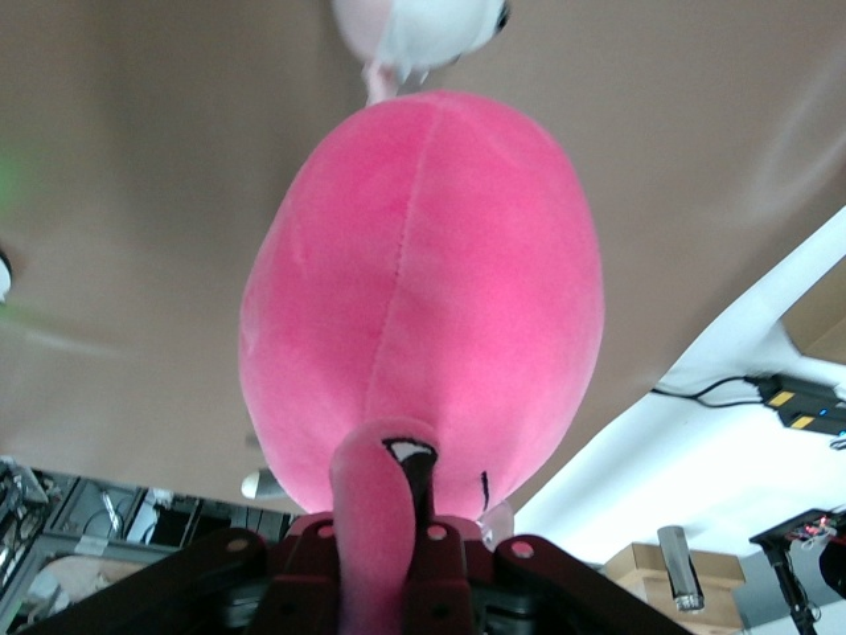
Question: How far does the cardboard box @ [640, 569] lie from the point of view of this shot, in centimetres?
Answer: It's 123.5 cm away.

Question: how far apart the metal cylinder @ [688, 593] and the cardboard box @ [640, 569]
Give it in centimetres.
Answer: Roughly 13.2 cm.

